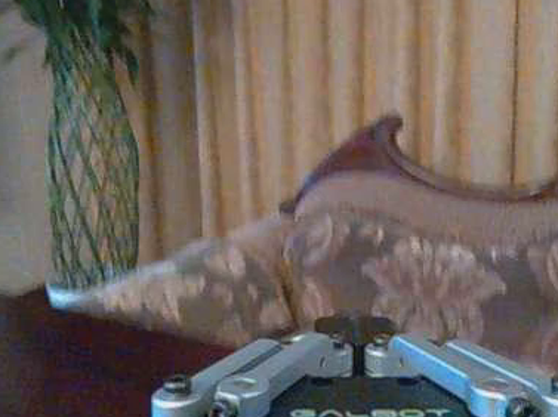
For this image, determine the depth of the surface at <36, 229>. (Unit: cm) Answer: 277.8 cm
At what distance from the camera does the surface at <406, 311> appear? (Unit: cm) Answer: 128.1 cm
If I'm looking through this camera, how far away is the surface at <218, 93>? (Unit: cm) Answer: 246.8 cm
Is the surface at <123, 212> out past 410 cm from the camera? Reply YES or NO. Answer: NO
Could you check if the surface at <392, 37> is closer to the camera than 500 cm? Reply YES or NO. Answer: YES
